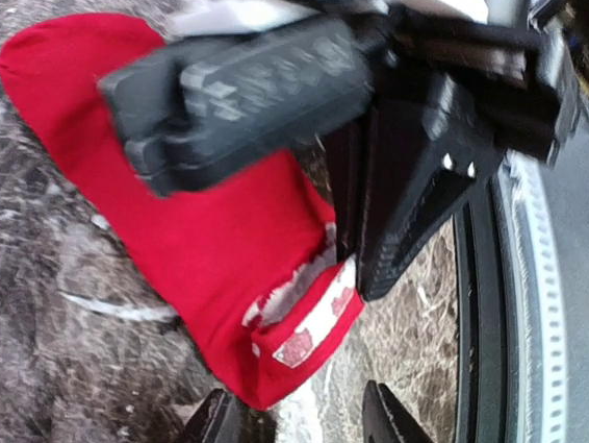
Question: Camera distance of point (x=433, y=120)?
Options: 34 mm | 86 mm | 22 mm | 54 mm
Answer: 86 mm

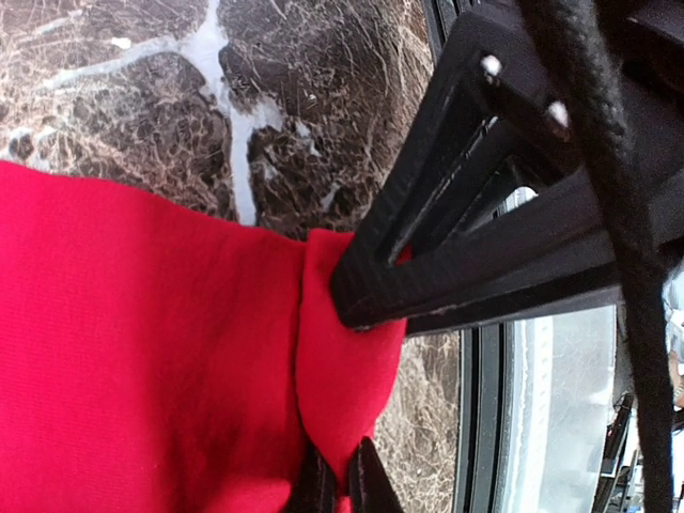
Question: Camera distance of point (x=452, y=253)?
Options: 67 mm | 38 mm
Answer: 67 mm

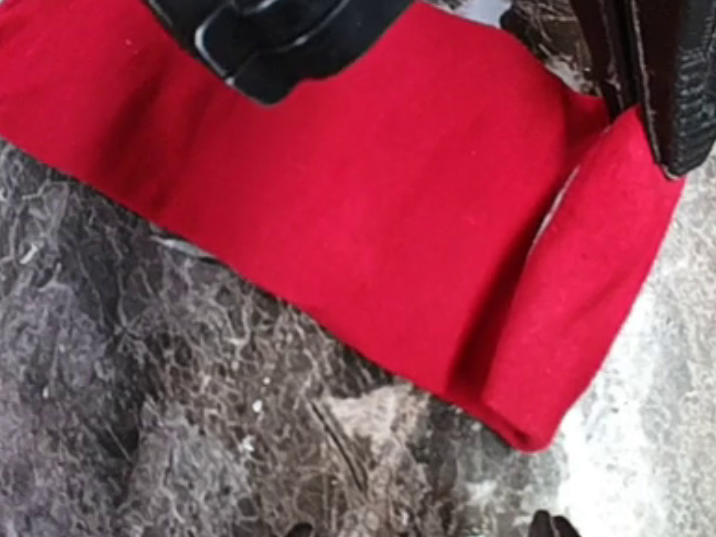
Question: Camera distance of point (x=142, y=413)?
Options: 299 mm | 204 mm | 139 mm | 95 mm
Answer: 139 mm

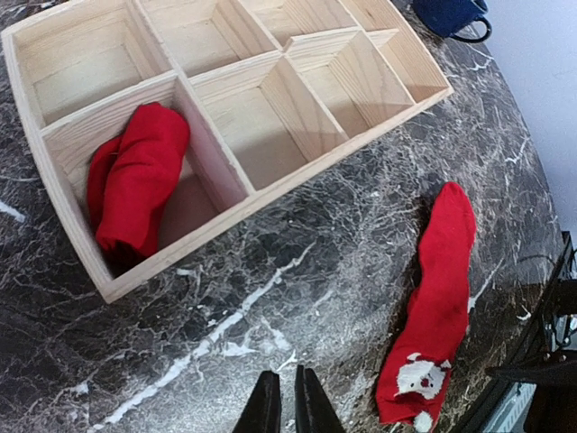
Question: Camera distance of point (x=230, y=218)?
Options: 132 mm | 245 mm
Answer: 132 mm

